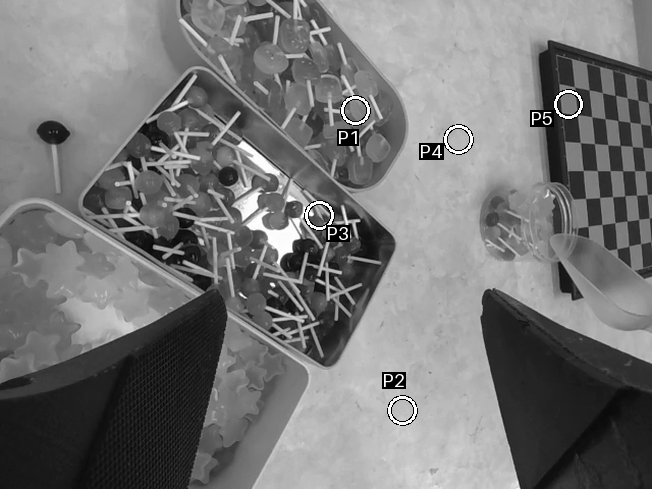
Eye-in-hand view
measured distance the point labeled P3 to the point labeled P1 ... 85 millimetres
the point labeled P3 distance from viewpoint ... 350 millimetres
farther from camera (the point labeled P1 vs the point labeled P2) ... the point labeled P2
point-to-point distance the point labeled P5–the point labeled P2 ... 422 millimetres
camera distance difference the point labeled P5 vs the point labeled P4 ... 76 millimetres
